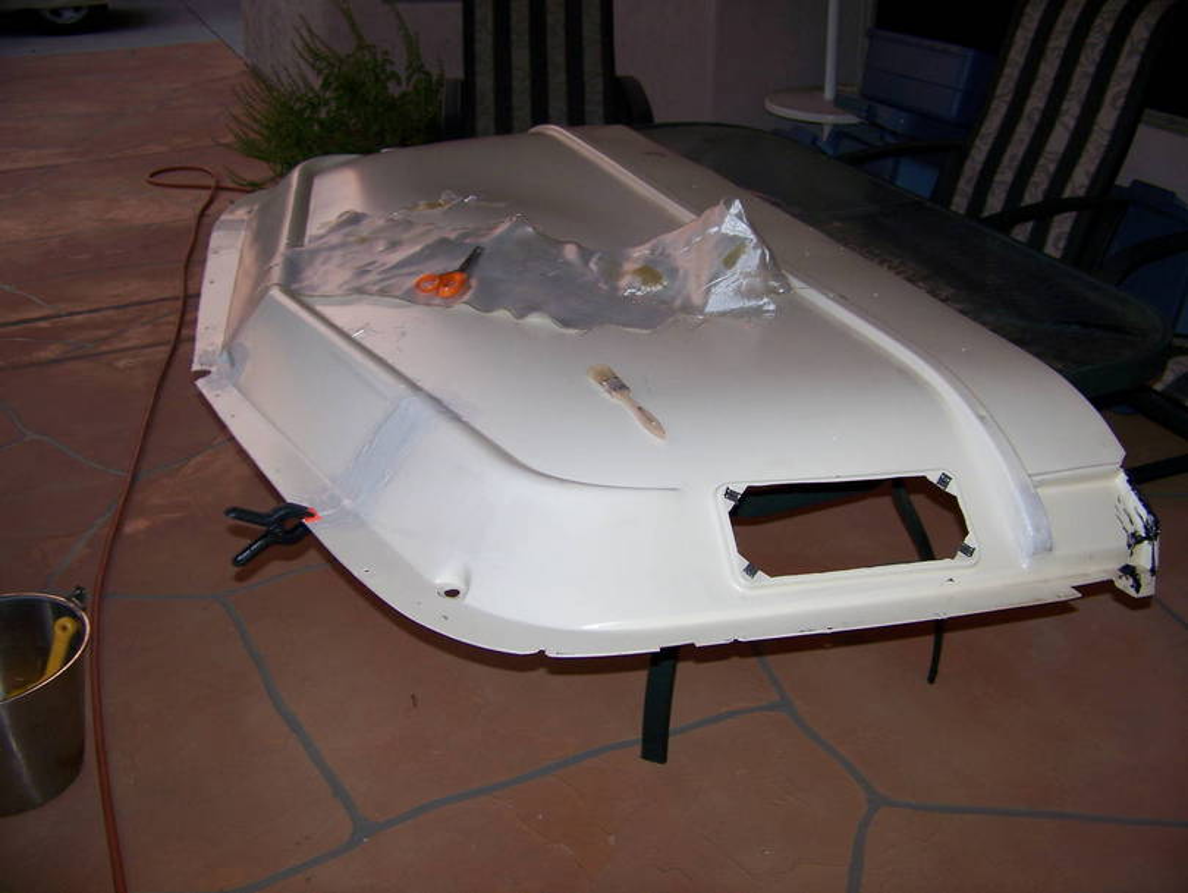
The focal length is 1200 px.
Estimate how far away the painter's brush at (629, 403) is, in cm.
137.8
